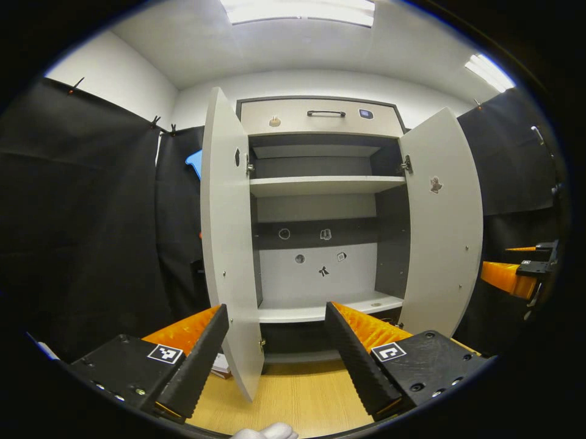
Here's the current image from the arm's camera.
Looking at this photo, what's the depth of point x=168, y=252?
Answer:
841 mm
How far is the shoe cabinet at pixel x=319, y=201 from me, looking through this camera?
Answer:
730 mm
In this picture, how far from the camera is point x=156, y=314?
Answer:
712 mm
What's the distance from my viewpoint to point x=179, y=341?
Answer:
79 mm
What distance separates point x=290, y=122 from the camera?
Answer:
460 mm
